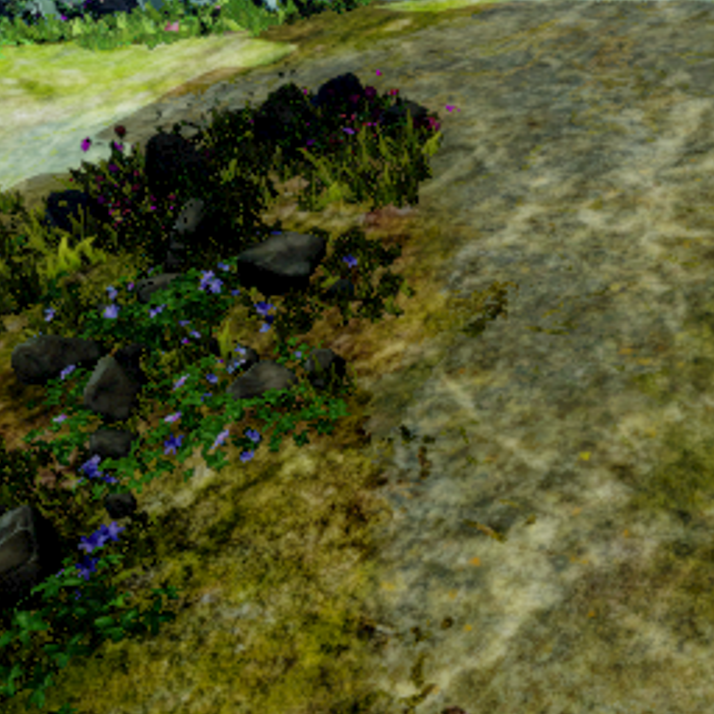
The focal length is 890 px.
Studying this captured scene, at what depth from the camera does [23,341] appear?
22.2ft

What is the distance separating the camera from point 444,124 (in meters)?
8.42

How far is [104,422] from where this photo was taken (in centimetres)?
559

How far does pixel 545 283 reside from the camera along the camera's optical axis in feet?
18.5

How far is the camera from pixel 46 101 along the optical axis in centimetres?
1189

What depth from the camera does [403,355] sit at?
212 inches

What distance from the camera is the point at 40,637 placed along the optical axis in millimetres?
4270

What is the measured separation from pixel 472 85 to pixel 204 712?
23.4 feet

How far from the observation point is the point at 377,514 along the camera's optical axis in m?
4.30

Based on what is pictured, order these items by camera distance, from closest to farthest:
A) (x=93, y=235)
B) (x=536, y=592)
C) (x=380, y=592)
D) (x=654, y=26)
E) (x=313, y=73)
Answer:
1. (x=536, y=592)
2. (x=380, y=592)
3. (x=93, y=235)
4. (x=654, y=26)
5. (x=313, y=73)

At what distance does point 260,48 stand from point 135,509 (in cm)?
865

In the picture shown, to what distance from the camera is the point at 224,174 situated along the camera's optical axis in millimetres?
8114

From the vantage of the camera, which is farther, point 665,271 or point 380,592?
point 665,271

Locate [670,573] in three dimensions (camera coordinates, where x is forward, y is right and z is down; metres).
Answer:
(3.50, 1.31, 0.90)

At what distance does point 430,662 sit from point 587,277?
2948 millimetres

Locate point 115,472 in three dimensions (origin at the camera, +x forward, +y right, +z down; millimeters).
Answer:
(4989, -1201, 621)

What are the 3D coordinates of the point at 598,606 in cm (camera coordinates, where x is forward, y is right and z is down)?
(347, 99, 102)

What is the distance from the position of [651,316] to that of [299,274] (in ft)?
7.86

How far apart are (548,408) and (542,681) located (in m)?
1.68

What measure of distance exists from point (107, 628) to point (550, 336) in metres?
2.78

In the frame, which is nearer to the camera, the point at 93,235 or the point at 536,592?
the point at 536,592

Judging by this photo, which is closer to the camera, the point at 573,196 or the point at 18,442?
the point at 18,442

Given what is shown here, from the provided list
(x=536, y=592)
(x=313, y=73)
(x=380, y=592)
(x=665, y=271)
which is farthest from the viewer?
(x=313, y=73)
